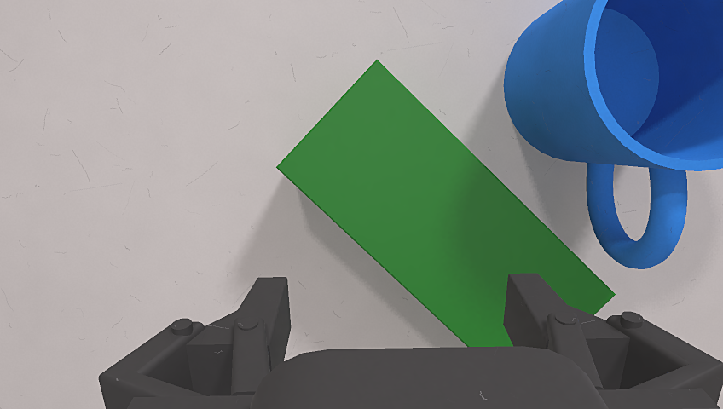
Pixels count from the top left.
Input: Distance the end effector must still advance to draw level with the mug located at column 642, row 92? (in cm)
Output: 9.2 centimeters from the fingertips.
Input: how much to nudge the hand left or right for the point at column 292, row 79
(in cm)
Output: About 4.0 centimeters left.
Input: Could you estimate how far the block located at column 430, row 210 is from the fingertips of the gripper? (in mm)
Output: Looks like 52 millimeters.
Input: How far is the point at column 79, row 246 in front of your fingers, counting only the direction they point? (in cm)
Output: The point at column 79, row 246: 8.0 centimeters.
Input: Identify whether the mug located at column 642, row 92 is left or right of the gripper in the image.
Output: The answer is right.
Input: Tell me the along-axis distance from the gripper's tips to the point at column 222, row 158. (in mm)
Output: 89 millimeters more.
